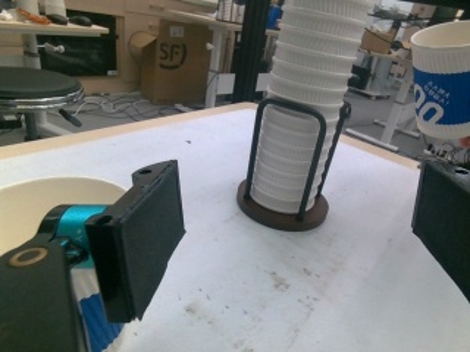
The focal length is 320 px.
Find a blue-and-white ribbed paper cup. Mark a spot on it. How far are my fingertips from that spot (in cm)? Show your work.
Where the fingertips would meet: at (297, 196), depth ≈ 11.4 cm
Blue-and-white ribbed paper cup: at (458, 47), depth ≈ 25.1 cm
Ahead = object depth - fingertip depth = 25.1 - 11.4 = 13.7 cm
Right of the fingertips ≈ 14.0 cm
Down from the fingertips ≈ -10.9 cm
Total distance = sqrt(ahead^2 + right^2 + down^2) = sqrt(13.7^2 + 14.0^2 + (-10.9)^2) = 22.4 cm
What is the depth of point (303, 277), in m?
0.278
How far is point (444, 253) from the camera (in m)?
0.086
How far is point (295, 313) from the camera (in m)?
0.243
